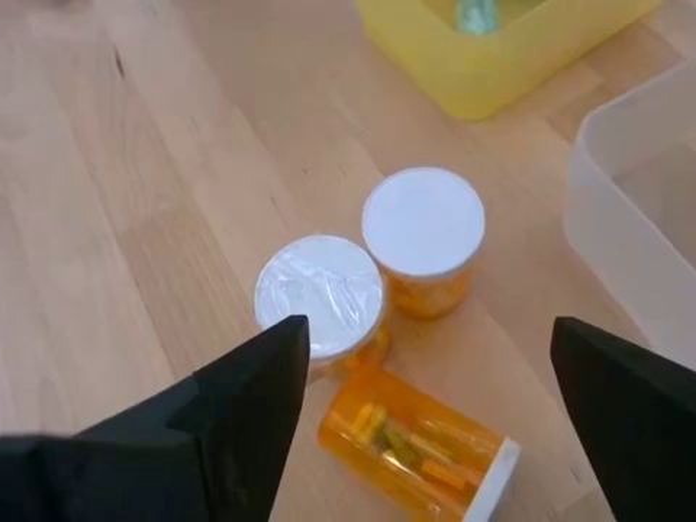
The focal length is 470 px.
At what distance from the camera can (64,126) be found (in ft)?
1.016

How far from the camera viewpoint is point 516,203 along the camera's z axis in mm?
239

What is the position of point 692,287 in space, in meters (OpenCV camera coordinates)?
(0.124, 0.010, 0.157)

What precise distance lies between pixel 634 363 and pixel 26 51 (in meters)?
0.412

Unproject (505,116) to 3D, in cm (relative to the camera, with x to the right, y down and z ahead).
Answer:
(9.0, -8.3, 26.2)

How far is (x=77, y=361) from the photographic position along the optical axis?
9.49 inches

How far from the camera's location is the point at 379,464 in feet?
0.572

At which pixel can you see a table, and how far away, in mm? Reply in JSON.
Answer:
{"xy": [192, 218], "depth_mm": 266}

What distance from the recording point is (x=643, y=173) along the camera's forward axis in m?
0.234

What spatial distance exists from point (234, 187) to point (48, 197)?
0.110 metres

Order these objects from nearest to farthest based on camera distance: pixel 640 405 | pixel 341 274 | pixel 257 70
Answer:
pixel 640 405 → pixel 341 274 → pixel 257 70

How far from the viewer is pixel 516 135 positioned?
256mm

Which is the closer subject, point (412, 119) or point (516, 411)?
point (516, 411)

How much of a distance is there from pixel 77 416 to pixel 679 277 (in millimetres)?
263

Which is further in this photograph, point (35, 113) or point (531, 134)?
point (35, 113)

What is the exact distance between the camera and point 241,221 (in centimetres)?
26.1

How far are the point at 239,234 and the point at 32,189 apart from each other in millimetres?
134

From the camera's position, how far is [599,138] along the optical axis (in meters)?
0.204
